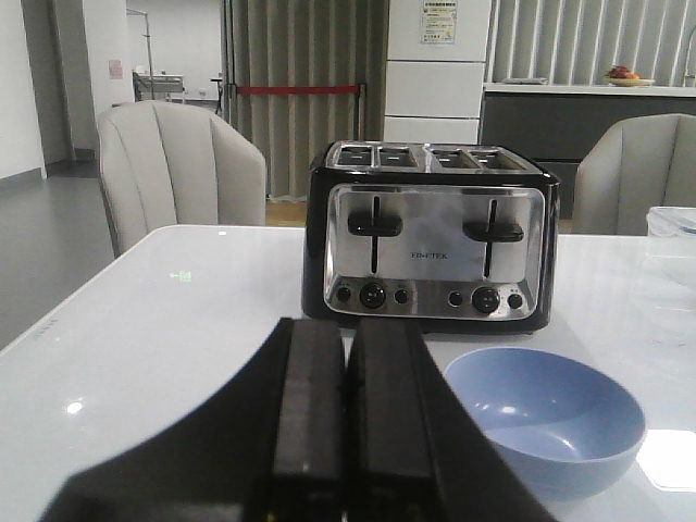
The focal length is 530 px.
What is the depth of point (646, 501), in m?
0.35
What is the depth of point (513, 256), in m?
0.53
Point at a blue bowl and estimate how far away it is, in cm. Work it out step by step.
Location: (559, 421)
Opposite edges: (503, 347), (612, 483)
Span in pixels = sqrt((612 - 503)**2 + (483 - 347)**2) = 174 px
Actual span ~ 12.8 cm
Depth = focal length * actual span / span in pixels = 530 * 12.8 / 174 = 39.0 cm
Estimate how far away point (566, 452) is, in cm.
38.8
